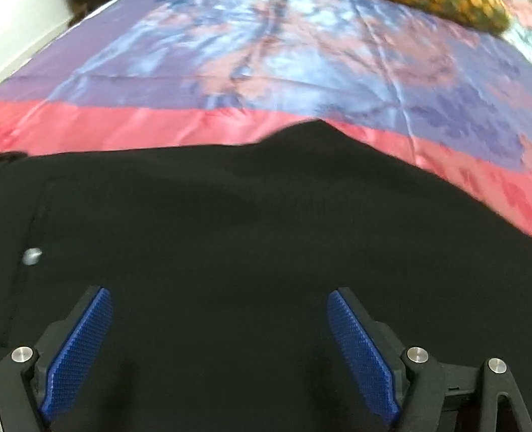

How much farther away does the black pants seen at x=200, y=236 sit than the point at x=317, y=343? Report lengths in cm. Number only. 3.2
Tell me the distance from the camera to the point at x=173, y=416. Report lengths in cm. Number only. 13.1
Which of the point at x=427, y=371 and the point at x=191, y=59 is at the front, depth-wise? point at x=427, y=371
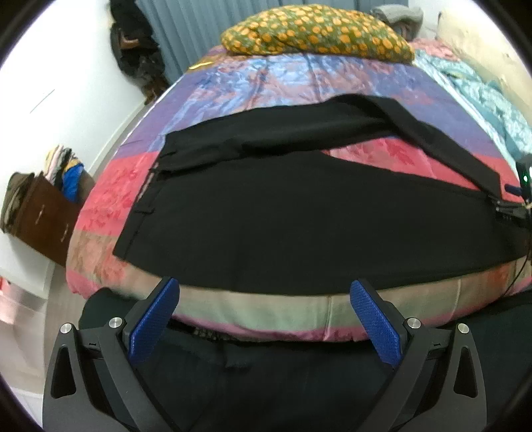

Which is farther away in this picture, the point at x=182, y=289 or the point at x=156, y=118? point at x=156, y=118
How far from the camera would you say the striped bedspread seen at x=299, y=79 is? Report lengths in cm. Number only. 54.7
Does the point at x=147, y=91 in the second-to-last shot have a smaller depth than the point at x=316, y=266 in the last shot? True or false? False
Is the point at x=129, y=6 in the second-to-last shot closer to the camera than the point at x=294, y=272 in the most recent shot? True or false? False
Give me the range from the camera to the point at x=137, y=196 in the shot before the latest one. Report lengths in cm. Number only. 18.7
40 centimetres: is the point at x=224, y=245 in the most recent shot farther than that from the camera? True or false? False
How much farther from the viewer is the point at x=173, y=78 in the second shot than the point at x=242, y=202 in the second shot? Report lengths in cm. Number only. 172.5
